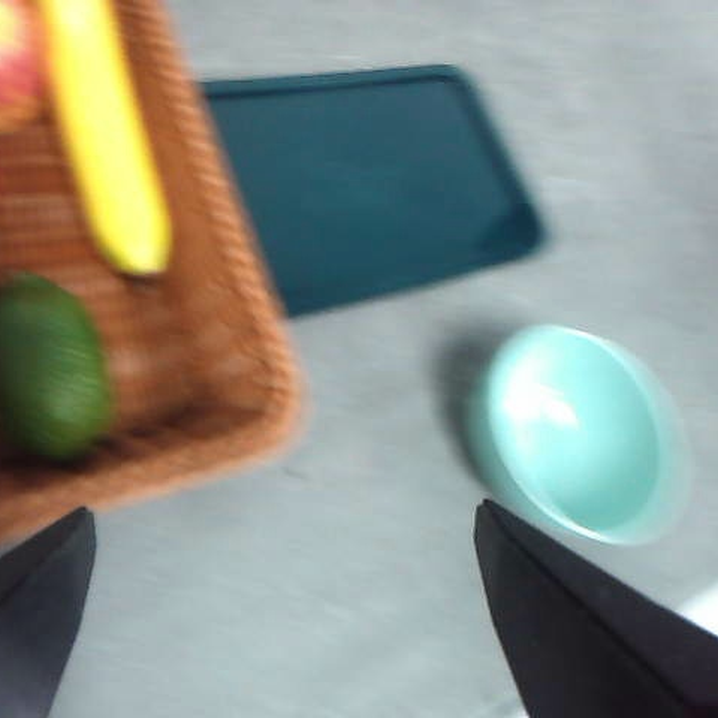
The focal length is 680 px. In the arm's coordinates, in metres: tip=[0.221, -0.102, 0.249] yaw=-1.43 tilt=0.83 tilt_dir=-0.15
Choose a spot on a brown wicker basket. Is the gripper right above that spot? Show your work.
Brown wicker basket: at (234, 376)
Spot straight below the gripper: (148, 614)
Gap right in the image ≈ 0.030 m
Gap up in the image ≈ 0.111 m
Image right, in the arm's axes = (cos(yaw), sin(yaw)) = (cos(-1.43), sin(-1.43)) = (0.140, -0.990)
Image up, in the arm's axes = (-sin(yaw), cos(yaw)) = (0.990, 0.140)
Move = gap right × image right + gap up × image up = 0.030 × (0.140, -0.990) + 0.111 × (0.990, 0.140) = (0.114, -0.014) m
Goal = tip + move = (0.221, -0.102) + (0.114, -0.014) = (0.335, -0.116) m
Length of the move = √(0.114² + (-0.014)²) = 0.115 m
Lined up (within 0.02 m)? 0.115 ≥ 0.02, so no
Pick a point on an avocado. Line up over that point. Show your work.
Avocado: at (45, 367)
Spot straight below the gripper: (148, 614)
Gap right in the image ≈ -0.059 m
Gap up in the image ≈ 0.093 m
Image right, in the arm's axes = (cos(yaw), sin(yaw)) = (cos(-1.43), sin(-1.43)) = (0.140, -0.990)
Image up, in the arm's axes = (-sin(yaw), cos(yaw)) = (0.990, 0.140)
Move = gap right × image right + gap up × image up = -0.059 × (0.140, -0.990) + 0.093 × (0.990, 0.140) = (0.084, 0.071) m
Goal = tip + move = (0.221, -0.102) + (0.084, 0.071) = (0.305, -0.031) m
Length of the move = √(0.084² + 0.071²) = 0.110 m
Already lined up (within 0.02 m)? 0.110 ≥ 0.02, so no
